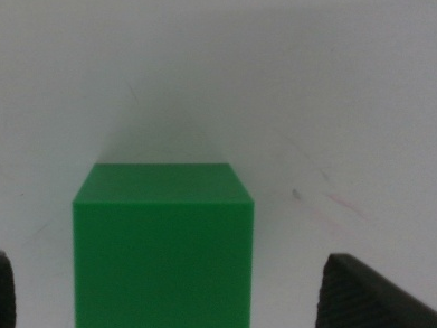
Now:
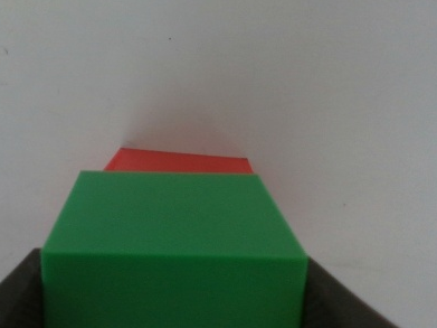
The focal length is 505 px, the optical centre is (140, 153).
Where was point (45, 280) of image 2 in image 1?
on the gripper
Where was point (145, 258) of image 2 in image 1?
moved
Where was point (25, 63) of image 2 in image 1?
out of view
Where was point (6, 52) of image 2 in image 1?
out of view
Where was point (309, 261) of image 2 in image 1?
on the gripper
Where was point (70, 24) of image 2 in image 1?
out of view
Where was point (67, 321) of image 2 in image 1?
moved
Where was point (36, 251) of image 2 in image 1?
on the gripper
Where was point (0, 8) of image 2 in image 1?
out of view
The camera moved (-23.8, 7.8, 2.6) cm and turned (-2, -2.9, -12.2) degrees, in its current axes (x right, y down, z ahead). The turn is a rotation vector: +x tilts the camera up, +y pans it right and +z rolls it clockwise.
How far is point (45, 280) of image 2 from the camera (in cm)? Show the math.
In image 1: it moves with the camera, so can't triangulate
Estimated depth: about 9.9 cm
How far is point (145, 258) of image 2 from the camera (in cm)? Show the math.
In image 1: it moved, so can't triangulate
Estimated depth: about 10.3 cm
